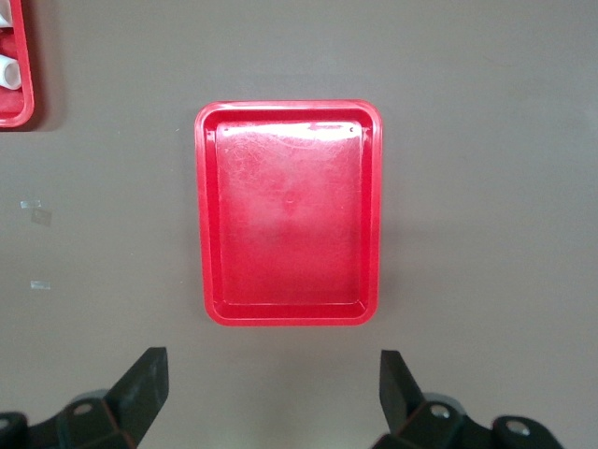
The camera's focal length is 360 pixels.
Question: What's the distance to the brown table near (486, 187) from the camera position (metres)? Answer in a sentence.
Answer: The z-distance from the camera to the brown table near (486, 187) is 0.545 metres.

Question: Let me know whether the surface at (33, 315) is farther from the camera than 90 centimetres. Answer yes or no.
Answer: No

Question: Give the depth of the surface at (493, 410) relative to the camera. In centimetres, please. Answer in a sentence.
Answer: The surface at (493, 410) lies at roughly 60.6 centimetres from the camera.

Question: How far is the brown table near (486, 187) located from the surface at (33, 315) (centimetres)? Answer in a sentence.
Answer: The 3D distance between the brown table near (486, 187) and the surface at (33, 315) comes to 75.2 centimetres.

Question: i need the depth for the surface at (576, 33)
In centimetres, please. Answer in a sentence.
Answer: Seen from the camera, the surface at (576, 33) lies at a depth of 50.7 centimetres.

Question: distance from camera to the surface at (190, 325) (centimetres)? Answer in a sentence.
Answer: The range from the camera to the surface at (190, 325) is 58.9 centimetres.

